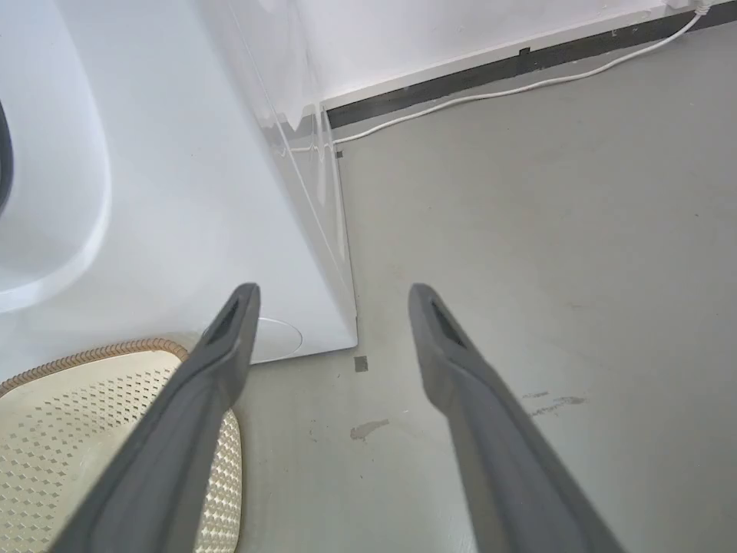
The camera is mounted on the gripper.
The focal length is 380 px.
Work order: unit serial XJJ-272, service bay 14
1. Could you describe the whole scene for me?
A white appliance with a rounded front stands on a grey floor near a white wall, with a cream perforated basket in front of it. A white cable runs along the base of the wall, and the floor has a few scuffs and marks. Two dark grey gripper fingers reach into the view from the bottom.
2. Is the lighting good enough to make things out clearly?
Yes, the scene is evenly and brightly lit.
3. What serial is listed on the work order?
The serial listed is XJJ-272.
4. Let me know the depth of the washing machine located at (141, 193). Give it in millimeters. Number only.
240
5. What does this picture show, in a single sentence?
It shows a gripper's two grey fingers held over a grey floor, beside a white appliance and a cream woven-looking basket.
